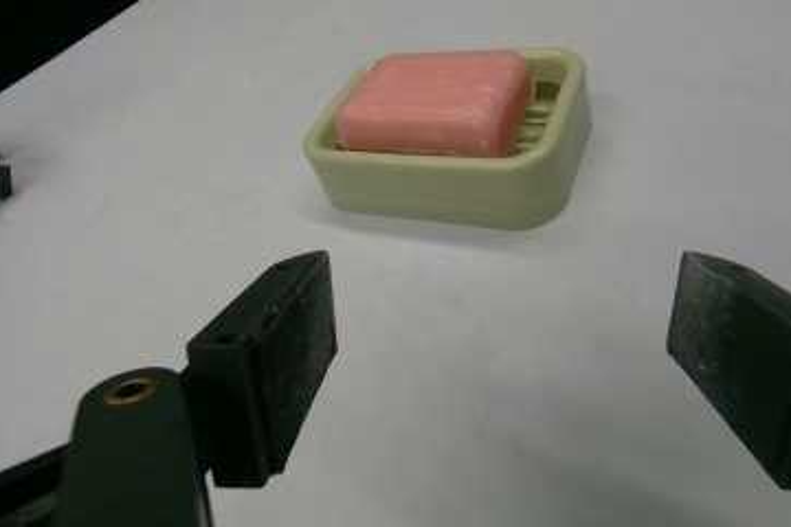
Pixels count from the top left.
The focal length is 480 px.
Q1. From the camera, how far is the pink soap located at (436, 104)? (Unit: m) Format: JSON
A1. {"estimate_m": 0.195}

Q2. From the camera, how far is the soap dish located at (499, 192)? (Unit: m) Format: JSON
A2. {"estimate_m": 0.187}

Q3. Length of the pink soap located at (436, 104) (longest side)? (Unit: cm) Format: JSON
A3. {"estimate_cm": 7.9}

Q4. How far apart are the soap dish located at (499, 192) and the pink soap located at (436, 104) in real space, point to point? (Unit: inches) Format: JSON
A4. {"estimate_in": 1.8}

